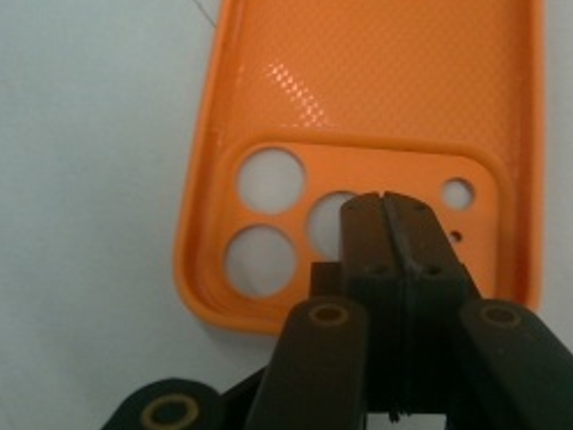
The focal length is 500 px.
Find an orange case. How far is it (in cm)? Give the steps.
Position in the image: (373, 74)
Edges: (196, 134), (541, 134)
Apparent size = 541 - 196 = 345 px
Physical size: about 8.0 cm
Depth = focal length * physical size / apparent size = 500 * 8.0 / 345 = 11.6 cm
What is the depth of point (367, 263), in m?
0.08
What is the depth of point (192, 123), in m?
0.13
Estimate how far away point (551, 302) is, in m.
0.11
